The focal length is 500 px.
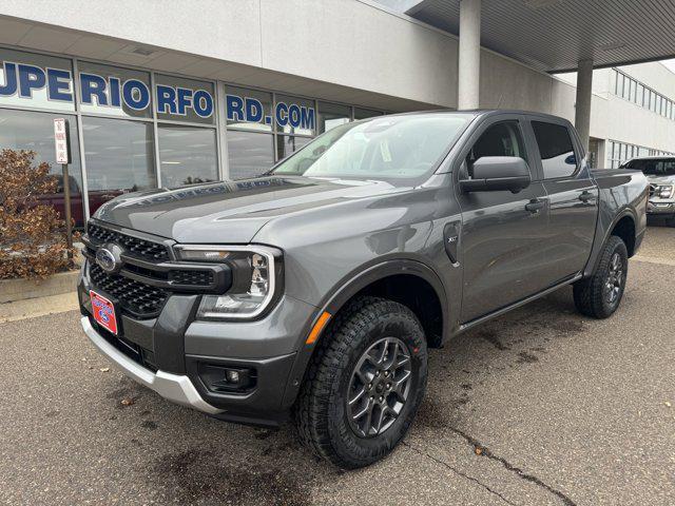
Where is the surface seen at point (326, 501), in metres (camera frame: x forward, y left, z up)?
(2.14, 0.05, -1.06)

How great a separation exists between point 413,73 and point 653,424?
1182 centimetres

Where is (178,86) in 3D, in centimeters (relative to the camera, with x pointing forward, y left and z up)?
(1043, 329, 345)

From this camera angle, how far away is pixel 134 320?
2.13 metres

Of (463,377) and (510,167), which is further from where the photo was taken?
(463,377)

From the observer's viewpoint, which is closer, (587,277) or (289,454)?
(289,454)

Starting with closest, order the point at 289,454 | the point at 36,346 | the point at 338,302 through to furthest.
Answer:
the point at 338,302, the point at 289,454, the point at 36,346

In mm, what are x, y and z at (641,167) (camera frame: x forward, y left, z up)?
(12789, -7739, 2186)

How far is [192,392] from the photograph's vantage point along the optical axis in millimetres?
1971

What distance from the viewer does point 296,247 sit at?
78.2 inches

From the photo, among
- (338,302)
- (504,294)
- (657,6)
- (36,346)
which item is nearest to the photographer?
(338,302)

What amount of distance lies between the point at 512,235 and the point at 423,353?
3.45 ft

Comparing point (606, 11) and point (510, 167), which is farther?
point (606, 11)

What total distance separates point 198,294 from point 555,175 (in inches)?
113

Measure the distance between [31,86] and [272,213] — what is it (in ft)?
27.9

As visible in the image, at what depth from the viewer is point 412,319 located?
2.48 m

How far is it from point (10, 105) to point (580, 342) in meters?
9.10

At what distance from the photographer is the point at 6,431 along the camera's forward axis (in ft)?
9.01

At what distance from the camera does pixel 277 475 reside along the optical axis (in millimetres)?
2320

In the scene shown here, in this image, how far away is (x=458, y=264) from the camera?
2.70 m

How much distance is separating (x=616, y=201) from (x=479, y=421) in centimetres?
266

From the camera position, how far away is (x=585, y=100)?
19.2m

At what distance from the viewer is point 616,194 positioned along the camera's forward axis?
14.4 ft
